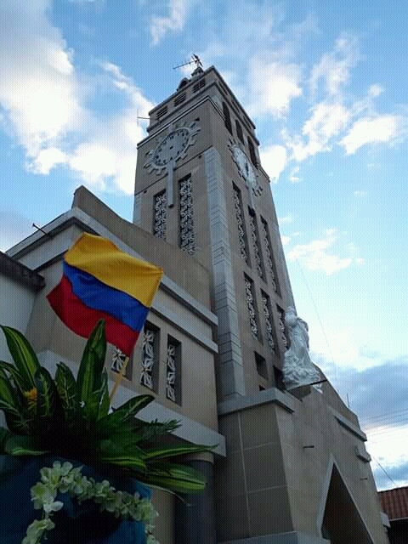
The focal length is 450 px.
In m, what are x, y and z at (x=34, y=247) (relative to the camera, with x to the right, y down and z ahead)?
(-3.50, -0.50, 9.29)

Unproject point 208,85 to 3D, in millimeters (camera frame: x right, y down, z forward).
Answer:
(227, -9049, 21844)

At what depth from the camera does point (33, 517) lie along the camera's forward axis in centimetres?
307

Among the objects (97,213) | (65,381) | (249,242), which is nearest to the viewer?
(65,381)

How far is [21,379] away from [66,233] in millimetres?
5480

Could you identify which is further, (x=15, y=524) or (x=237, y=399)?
(x=237, y=399)

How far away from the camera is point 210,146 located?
17656 millimetres

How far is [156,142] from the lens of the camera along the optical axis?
20844 millimetres

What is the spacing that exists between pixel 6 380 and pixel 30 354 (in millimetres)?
318

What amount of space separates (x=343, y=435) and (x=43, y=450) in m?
13.0

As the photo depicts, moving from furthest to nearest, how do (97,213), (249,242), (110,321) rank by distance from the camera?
(249,242), (97,213), (110,321)

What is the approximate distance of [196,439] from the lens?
374 inches

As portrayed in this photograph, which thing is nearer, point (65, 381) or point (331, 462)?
point (65, 381)

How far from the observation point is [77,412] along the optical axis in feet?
11.6

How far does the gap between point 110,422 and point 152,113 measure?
22.8 meters

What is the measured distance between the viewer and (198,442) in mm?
9453

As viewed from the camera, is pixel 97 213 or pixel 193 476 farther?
pixel 97 213

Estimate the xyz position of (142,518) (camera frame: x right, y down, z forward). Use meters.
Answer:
(-0.48, 1.91, 3.49)

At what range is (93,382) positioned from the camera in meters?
3.92

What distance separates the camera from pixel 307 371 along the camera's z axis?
12578 millimetres

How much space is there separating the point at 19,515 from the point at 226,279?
10708mm

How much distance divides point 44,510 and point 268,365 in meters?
11.4

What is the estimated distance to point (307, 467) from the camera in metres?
10.3
